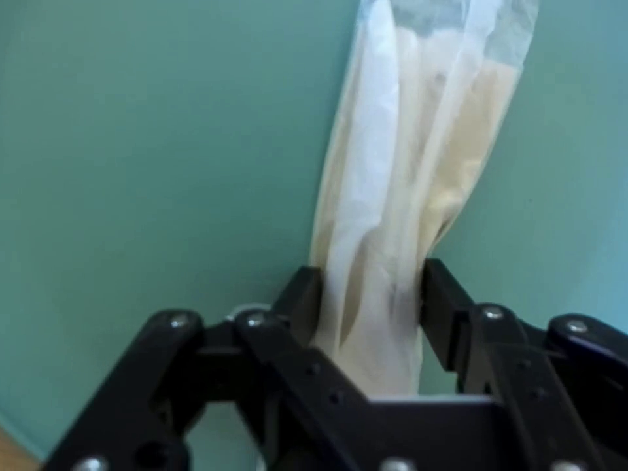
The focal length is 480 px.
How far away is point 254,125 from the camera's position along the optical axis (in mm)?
153

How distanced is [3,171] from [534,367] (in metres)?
0.147

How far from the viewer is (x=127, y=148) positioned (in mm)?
145

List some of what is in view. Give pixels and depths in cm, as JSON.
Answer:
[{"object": "wrapped spoon", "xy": [429, 131], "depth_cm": 15.5}, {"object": "plate", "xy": [102, 196], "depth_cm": 14.5}]

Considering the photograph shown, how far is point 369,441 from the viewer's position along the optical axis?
74 mm

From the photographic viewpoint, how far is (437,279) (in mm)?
154

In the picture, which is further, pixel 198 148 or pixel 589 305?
pixel 589 305

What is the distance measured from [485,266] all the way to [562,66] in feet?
0.243

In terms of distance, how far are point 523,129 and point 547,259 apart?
49mm

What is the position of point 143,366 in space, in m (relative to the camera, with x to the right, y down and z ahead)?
(-0.037, 0.028, 0.100)

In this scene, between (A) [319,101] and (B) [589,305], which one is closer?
(A) [319,101]

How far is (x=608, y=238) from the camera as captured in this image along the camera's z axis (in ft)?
0.617

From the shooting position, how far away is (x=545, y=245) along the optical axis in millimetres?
184

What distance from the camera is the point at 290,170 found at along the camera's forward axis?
159 mm

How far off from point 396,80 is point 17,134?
0.115 meters

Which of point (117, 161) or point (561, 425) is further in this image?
point (117, 161)

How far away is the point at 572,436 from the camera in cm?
7.8

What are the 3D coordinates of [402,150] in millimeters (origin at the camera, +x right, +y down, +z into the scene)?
(27, -27, 153)
